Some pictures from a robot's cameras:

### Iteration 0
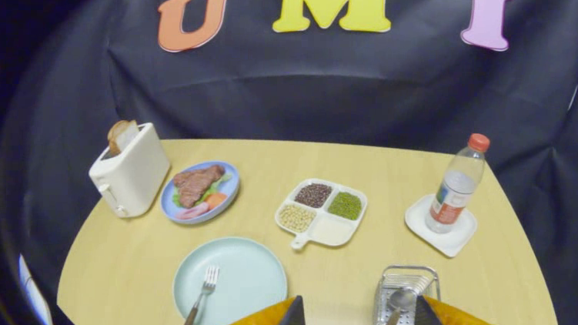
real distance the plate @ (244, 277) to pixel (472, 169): 415 millimetres
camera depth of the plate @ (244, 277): 371 millimetres

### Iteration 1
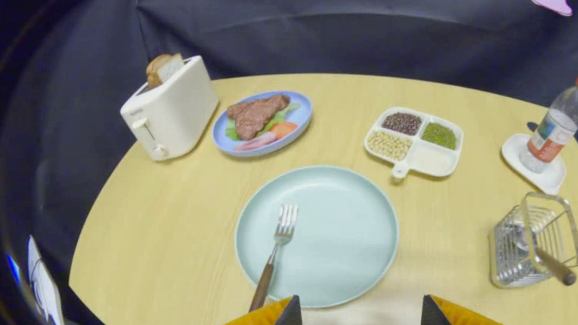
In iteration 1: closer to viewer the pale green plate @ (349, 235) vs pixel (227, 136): The pale green plate @ (349, 235)
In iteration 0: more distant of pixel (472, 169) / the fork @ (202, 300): The fork @ (202, 300)
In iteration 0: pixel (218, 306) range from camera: 326 millimetres
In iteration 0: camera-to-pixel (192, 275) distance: 379 millimetres
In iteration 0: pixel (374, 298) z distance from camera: 303 millimetres
